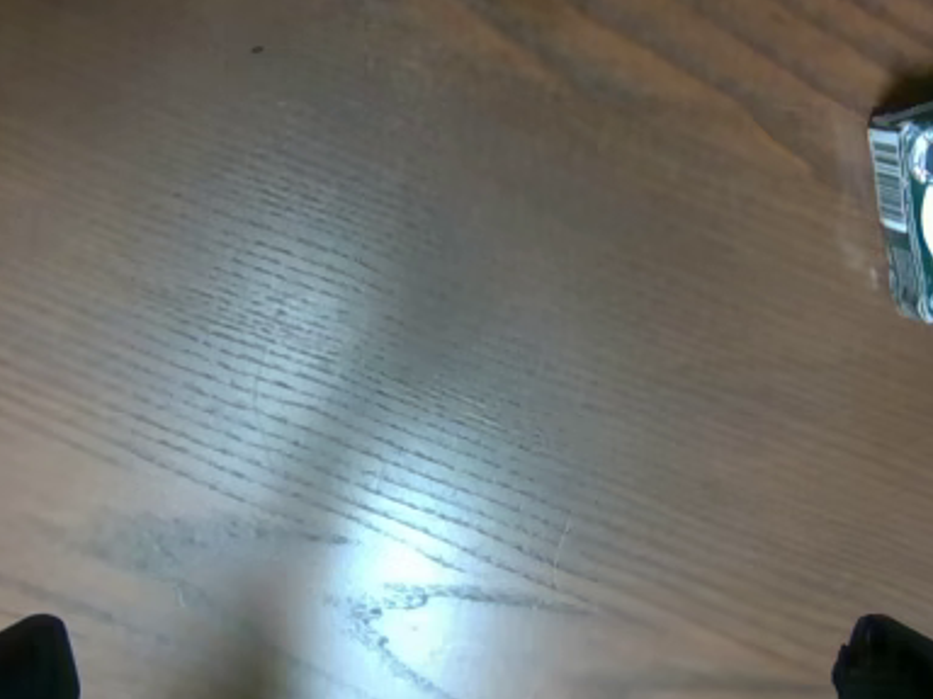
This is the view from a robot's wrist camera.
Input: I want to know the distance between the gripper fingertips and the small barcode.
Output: 8.7 inches
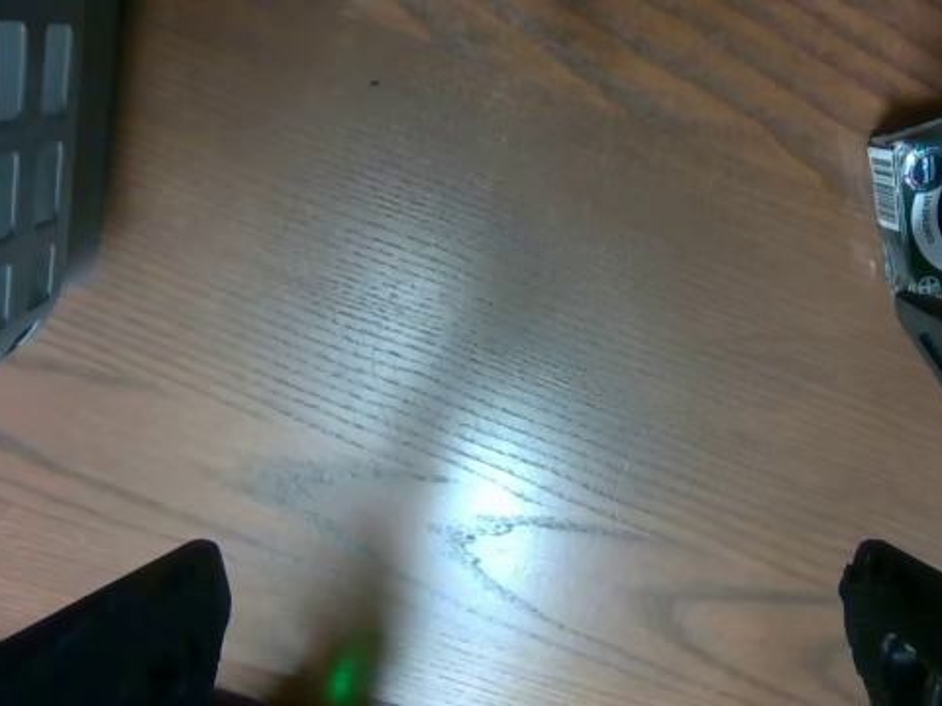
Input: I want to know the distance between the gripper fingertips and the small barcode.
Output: 8.7 inches
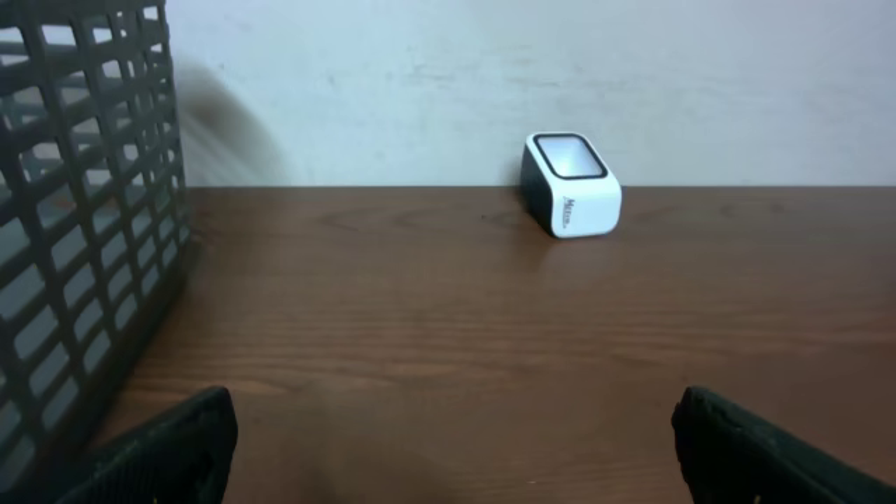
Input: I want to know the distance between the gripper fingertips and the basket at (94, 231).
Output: 10.3 inches
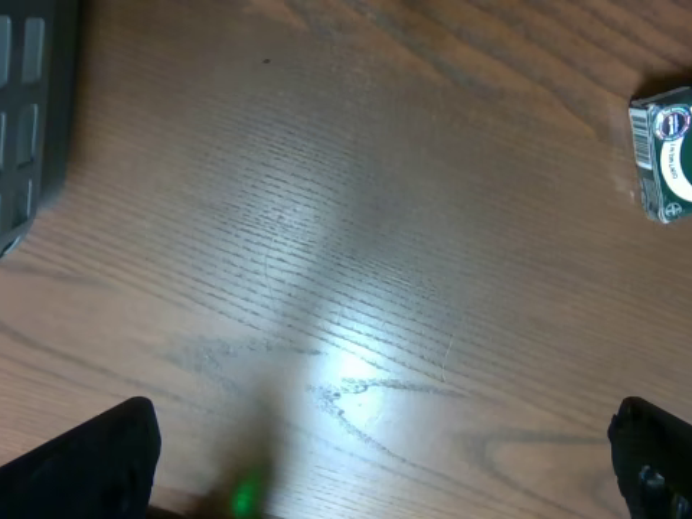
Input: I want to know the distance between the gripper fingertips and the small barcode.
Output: 8.7 inches
